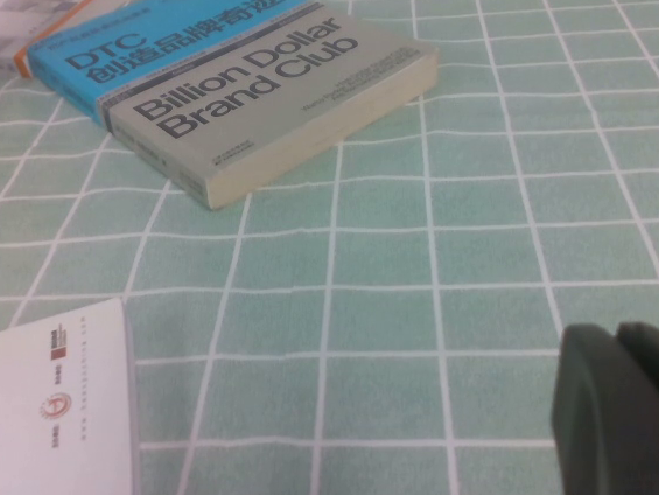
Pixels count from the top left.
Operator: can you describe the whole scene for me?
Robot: a pale green cloth with a white grid pattern covers the surface. a thick blue and grey paperback lies near the top left, with something orange and white partly visible behind it, and a white booklet-like item sits at the bottom left. a dark, blurry gripper part pokes in from the lower right.
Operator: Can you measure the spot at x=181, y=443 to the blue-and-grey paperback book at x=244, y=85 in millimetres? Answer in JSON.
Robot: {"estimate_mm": 233}
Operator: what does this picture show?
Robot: it shows a paperback book and a white booklet-like item lying on a green checked cloth, with part of a dark gripper at the right edge.
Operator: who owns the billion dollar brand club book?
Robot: i can't tell who owns it from the photo.
